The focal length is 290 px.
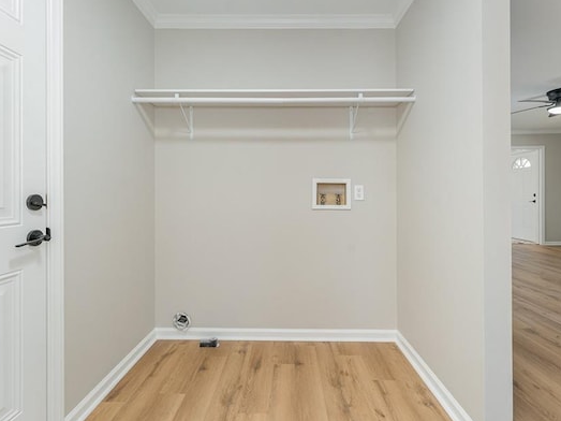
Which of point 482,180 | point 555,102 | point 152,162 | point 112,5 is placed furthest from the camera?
point 555,102

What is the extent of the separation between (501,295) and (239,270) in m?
1.69

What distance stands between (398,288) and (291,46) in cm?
209

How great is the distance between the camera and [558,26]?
2453 millimetres

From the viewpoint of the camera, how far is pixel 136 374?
193 centimetres

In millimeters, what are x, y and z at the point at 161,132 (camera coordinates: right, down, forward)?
(-955, -626, 2343)

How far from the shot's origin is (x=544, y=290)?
350cm

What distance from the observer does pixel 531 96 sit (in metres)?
4.14

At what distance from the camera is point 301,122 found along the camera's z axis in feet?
7.63

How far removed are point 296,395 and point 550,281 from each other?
404cm

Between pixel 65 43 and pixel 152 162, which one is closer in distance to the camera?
pixel 65 43

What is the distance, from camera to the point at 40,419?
53.3 inches

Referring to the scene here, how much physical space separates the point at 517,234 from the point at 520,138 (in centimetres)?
234

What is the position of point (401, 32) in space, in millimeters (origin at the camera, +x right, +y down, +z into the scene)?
(912, -1339, 2181)

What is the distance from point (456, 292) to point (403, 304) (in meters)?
0.77

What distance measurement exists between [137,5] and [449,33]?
205 cm

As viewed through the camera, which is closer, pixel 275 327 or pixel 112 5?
pixel 112 5

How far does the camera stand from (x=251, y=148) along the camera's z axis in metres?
2.34

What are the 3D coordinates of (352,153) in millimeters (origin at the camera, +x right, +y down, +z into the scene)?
(571, -459, 2322)

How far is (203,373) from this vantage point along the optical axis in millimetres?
1932

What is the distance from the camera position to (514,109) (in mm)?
4689

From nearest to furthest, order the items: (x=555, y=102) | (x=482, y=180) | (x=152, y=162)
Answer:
(x=482, y=180) → (x=152, y=162) → (x=555, y=102)

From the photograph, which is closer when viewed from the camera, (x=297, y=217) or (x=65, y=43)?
(x=65, y=43)
